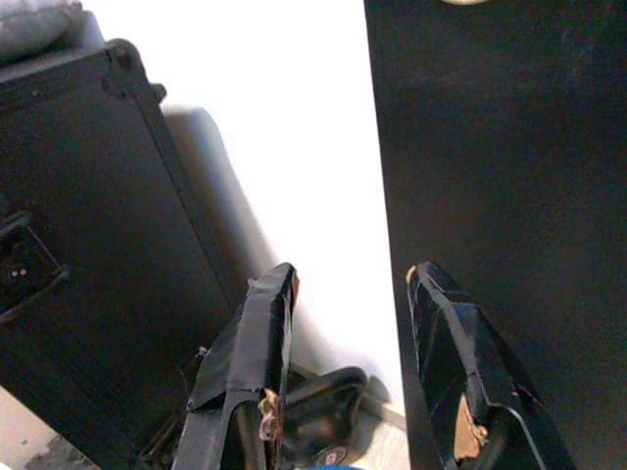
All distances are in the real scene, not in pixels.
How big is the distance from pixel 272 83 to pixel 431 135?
0.966 feet

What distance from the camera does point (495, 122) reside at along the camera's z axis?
223 mm

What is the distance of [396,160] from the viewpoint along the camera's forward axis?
0.928ft

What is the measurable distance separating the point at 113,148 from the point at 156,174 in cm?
7.6

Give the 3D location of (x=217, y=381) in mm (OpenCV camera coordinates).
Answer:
(-16, 25, 66)

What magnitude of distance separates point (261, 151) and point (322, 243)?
6.90 inches

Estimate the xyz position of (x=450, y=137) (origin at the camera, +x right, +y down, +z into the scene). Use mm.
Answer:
(85, -57, 246)

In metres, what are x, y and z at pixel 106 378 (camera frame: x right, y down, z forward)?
(-0.289, 0.208, 0.549)

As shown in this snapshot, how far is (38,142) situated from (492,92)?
449 millimetres

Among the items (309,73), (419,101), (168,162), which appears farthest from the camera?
(168,162)

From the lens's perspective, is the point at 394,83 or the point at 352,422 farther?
the point at 352,422

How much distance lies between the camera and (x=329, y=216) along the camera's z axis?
58.7 cm

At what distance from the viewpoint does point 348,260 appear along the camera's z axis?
24.74 inches

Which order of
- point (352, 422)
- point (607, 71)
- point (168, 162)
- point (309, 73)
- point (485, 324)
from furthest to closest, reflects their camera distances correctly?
point (352, 422), point (168, 162), point (309, 73), point (607, 71), point (485, 324)

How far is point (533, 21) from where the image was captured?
18.1 cm

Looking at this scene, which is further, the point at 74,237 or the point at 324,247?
the point at 324,247

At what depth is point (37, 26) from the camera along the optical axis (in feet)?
1.91

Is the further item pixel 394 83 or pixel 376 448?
pixel 376 448

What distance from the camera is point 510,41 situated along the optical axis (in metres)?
0.19

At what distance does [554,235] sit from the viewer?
0.801ft

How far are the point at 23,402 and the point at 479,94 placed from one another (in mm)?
567

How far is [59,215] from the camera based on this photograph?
45.4cm

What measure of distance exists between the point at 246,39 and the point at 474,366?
0.49 metres
